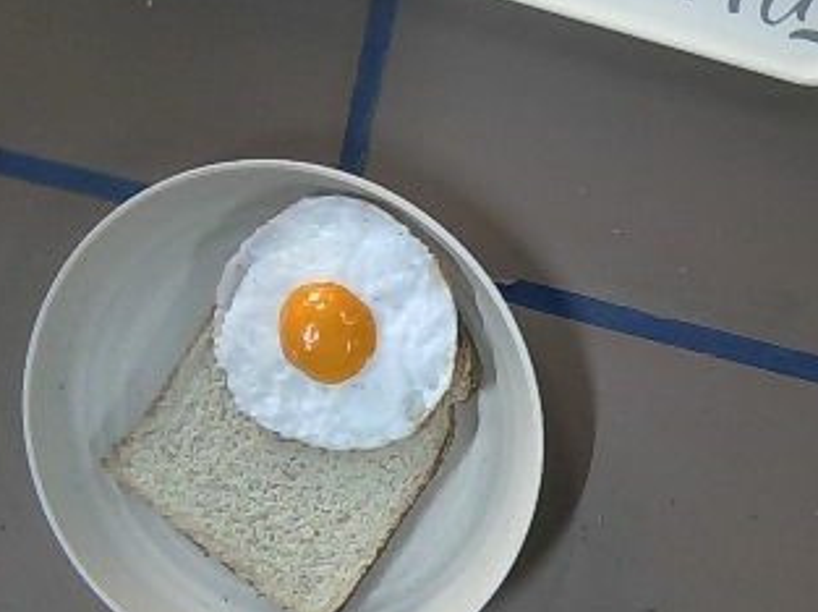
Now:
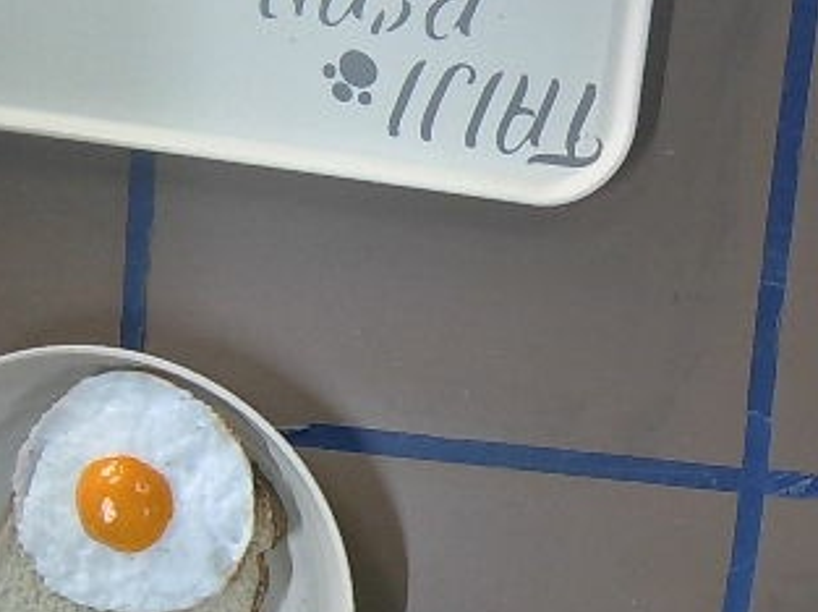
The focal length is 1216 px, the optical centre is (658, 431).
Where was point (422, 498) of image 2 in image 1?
[619, 373]
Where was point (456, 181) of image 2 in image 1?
[709, 45]
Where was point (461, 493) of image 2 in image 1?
[661, 373]
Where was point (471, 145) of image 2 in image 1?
[733, 9]
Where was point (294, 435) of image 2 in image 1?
[503, 288]
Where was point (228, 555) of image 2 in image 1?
[422, 401]
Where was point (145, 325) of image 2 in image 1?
[367, 152]
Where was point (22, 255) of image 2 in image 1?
[251, 62]
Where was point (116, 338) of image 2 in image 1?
[337, 162]
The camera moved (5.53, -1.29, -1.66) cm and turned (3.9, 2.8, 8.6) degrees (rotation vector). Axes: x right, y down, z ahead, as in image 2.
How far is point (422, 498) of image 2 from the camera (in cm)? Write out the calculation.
Match in image 1: (619, 373)
Lens distortion: small
Corrected for the turn = (619, 373) rotated by (-3.9, -2.8, -8.6) degrees = (558, 466)
Disparity in x = 558 - 422 = 136 px
Pixels from centre = 558 - 658 = -100 px
Depth = (focal length * move right - pixels from centre * move ahead) / disparity = (1216 * 5.53 - (-100) * (-1.66)) / 136 = (6724.48 - 166) / 136 = 6558.48 / 136 = 48.2 cm
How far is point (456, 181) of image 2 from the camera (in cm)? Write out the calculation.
Match in image 1: (709, 45)
Lens distortion: small
Corrected for the turn = (709, 45) rotated by (-3.9, -2.8, -8.6) degrees = (598, 135)
Disparity in x = 598 - 456 = 142 px
Pixels from centre = 598 - 658 = -60 px
Depth = (focal length * move right - pixels from centre * move ahead) / disparity = (1216 * 5.53 - (-60) * (-1.66)) / 142 = (6724.48 - 99.6) / 142 = 6624.88 / 142 = 46.7 cm
